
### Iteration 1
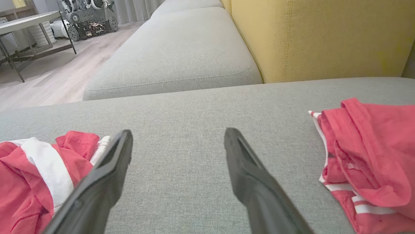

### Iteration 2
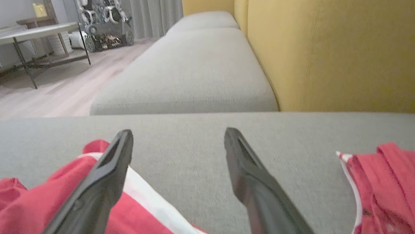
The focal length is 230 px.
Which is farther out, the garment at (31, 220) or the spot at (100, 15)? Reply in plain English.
Farther: the spot at (100, 15)
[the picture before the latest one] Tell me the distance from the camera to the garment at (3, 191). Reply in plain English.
Its depth is about 22 centimetres.
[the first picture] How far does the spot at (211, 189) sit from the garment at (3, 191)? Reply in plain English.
It's about 23 centimetres.
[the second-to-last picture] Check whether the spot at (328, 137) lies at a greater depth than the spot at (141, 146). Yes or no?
No.
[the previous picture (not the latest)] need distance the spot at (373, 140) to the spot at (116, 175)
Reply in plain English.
approx 25 centimetres
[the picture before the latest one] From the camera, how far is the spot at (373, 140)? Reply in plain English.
Looks like 24 centimetres.
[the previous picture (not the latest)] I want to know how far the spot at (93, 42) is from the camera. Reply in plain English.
About 281 centimetres from the camera.
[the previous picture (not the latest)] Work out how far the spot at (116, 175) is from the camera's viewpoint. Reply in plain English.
8 centimetres from the camera.
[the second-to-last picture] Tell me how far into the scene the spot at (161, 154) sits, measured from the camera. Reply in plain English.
31 centimetres, roughly.
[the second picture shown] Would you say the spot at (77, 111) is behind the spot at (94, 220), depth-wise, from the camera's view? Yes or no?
Yes.
